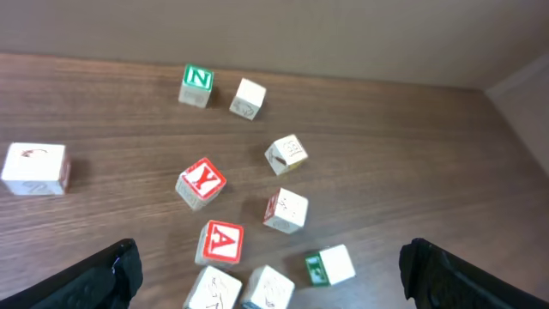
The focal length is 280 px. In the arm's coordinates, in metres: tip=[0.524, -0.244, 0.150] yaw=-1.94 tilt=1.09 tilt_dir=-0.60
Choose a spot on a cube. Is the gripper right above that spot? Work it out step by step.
Cube: at (220, 243)
Spot straight below the gripper: (198, 295)
Offset right in the image ≈ 0.011 m
Offset up in the image ≈ 0.038 m
Image right, in the arm's axes = (cos(yaw), sin(yaw)) = (cos(-1.94), sin(-1.94)) = (-0.361, -0.933)
Image up, in the arm's axes = (-sin(yaw), cos(yaw)) = (0.933, -0.361)
Move = offset right * image right + offset up * image up = 0.011 * (-0.361, -0.933) + 0.038 * (0.933, -0.361) = (0.031, -0.024) m
Target = tip + move = (0.524, -0.244) + (0.031, -0.024) = (0.555, -0.268) m
Length of the move = sqrt(0.031^2 + (-0.024)^2) = 0.039 m
Lined up (within 0.02 m)? 0.039 >= 0.02, so no
